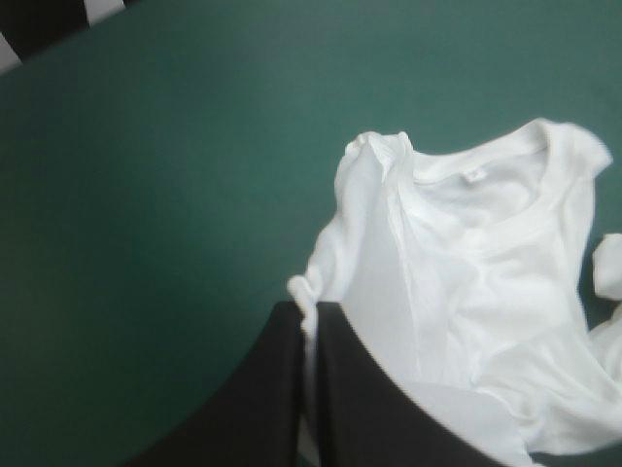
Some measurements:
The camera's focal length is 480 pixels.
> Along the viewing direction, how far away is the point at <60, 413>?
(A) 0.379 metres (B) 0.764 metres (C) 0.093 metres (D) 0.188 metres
(A) 0.379 metres
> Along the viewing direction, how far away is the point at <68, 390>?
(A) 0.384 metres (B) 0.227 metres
(A) 0.384 metres
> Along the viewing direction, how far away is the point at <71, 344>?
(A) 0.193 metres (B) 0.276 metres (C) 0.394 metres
(C) 0.394 metres
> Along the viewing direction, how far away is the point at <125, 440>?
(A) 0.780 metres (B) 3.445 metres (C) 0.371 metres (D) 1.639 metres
(C) 0.371 metres
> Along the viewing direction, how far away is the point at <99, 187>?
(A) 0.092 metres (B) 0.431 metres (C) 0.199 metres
(B) 0.431 metres
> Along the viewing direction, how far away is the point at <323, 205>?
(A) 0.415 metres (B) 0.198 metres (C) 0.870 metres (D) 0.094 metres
(A) 0.415 metres
